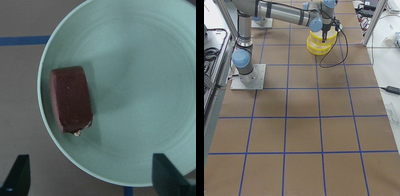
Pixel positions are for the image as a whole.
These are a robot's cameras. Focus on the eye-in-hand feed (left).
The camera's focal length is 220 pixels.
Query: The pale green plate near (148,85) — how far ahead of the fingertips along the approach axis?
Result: About 9.2 cm along the axis.
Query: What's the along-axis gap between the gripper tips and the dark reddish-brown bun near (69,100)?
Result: Still 5.4 cm.
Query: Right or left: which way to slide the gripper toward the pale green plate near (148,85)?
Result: Right.
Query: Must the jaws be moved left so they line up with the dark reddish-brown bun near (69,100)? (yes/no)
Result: Yes.
